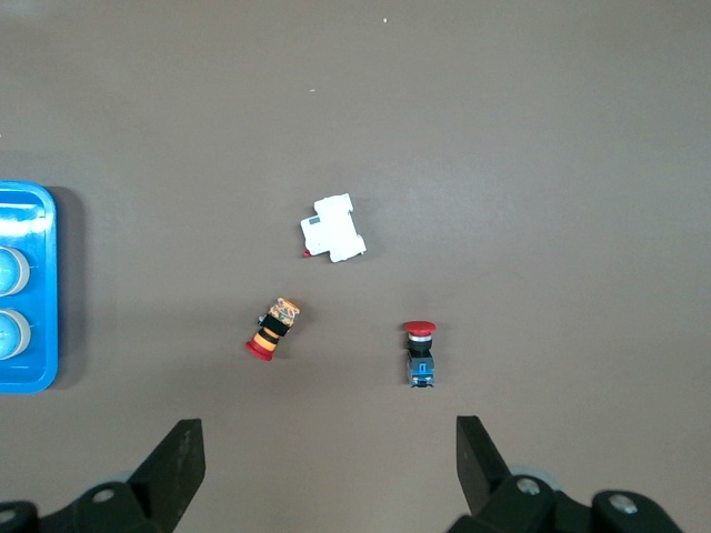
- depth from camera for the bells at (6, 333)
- 52.6 centimetres
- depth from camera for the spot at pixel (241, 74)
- 54.4 centimetres
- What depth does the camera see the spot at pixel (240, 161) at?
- 54.9 centimetres
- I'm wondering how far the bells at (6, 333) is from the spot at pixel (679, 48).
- 91.9 centimetres
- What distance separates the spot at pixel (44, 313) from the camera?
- 55.5 centimetres
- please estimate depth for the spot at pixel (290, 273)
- 55.7 centimetres
